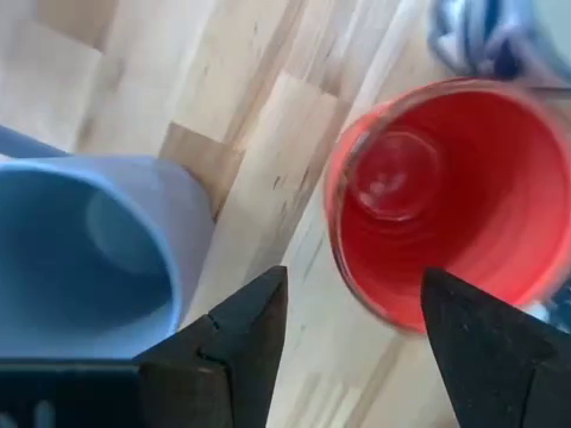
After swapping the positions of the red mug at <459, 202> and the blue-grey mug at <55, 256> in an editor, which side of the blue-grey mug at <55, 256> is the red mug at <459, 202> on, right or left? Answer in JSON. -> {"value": "left"}
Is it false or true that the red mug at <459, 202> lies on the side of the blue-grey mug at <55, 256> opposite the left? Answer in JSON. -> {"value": "true"}
